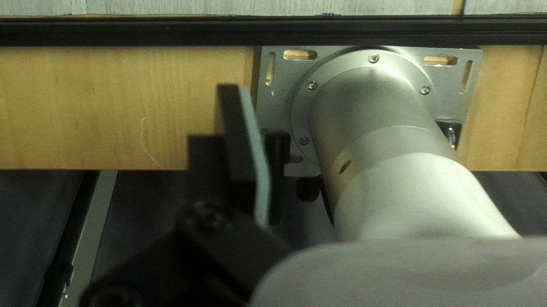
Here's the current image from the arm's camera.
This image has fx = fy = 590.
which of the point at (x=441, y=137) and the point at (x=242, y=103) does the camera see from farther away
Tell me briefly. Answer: Probably the point at (x=441, y=137).
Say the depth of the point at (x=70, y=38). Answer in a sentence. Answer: The point at (x=70, y=38) sits about 47.1 centimeters away.
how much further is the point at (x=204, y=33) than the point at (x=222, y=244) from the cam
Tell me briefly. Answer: Approximately 37.8 centimeters.
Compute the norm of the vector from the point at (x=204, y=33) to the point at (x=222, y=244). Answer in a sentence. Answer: That's roughly 39.8 centimeters.
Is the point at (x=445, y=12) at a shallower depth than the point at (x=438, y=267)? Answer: No
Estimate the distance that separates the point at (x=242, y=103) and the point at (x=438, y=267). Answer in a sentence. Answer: I'd say 6.3 centimeters.
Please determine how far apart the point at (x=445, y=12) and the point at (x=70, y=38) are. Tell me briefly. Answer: Around 30.9 centimeters, point to point.
